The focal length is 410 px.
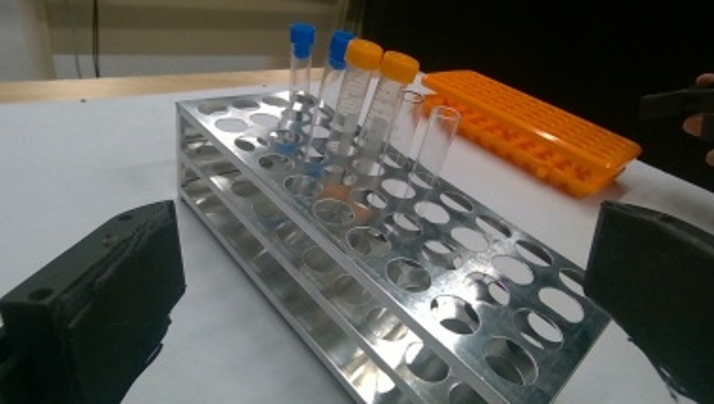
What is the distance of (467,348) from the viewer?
142 mm

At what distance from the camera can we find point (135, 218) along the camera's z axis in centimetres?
7.8

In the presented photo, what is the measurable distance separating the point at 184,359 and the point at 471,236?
0.493 feet

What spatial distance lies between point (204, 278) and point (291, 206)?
0.087m

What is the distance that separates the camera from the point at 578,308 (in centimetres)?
17.6

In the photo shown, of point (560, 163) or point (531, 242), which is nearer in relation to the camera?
point (531, 242)

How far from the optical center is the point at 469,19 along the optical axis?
1366 millimetres

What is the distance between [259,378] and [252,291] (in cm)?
5.6

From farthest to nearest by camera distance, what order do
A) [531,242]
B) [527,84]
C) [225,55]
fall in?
[225,55], [527,84], [531,242]

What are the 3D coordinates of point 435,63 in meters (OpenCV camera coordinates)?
(0.282, -0.502, 1.501)

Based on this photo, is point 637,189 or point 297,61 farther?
point 637,189

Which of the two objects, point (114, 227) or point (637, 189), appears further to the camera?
point (637, 189)

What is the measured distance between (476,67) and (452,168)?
3.544 ft

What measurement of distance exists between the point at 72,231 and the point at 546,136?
0.429 metres

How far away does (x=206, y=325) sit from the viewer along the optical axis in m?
0.210

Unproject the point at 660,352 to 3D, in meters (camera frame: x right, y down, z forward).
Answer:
(0.057, 0.028, 0.078)

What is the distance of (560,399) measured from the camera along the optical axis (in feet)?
0.739

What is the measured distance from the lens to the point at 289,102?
285 mm

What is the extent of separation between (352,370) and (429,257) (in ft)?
0.225

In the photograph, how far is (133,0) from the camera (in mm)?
1355

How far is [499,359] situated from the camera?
0.141 m

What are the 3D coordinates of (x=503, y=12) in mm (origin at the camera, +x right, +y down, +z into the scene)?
(445, -579, 1272)

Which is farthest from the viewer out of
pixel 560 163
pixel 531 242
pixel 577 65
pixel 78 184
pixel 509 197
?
pixel 577 65
